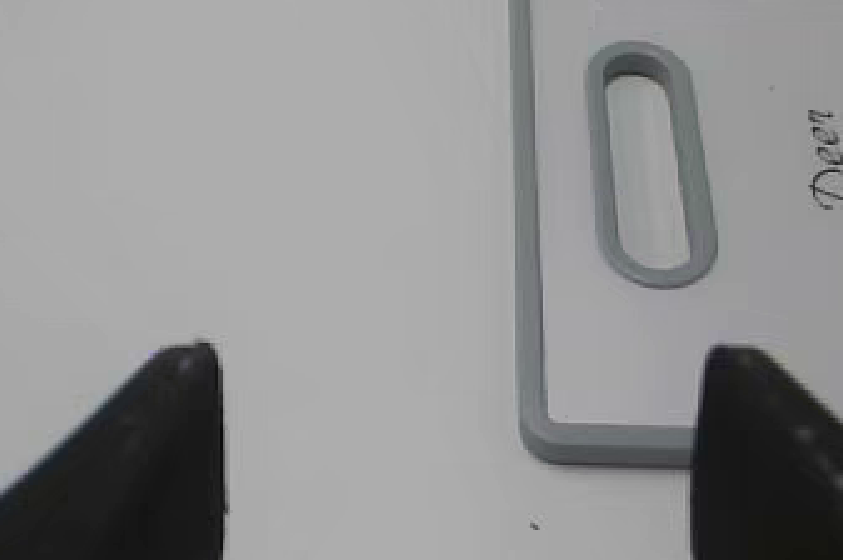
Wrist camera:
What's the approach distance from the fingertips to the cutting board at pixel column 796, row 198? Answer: 295 millimetres
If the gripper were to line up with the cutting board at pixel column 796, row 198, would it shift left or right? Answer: right
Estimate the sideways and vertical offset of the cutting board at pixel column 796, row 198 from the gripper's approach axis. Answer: 123 millimetres to the right and 108 millimetres down
